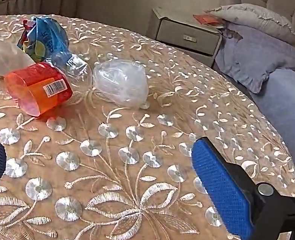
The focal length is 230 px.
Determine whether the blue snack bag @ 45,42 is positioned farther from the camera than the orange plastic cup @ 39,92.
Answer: Yes
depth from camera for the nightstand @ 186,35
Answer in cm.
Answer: 147.0cm
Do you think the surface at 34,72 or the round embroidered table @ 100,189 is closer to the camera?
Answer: The round embroidered table @ 100,189
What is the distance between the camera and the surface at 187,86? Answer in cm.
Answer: 44.7cm
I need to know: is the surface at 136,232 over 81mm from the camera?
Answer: Yes
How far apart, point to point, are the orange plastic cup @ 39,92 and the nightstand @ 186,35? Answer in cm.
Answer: 139.3cm
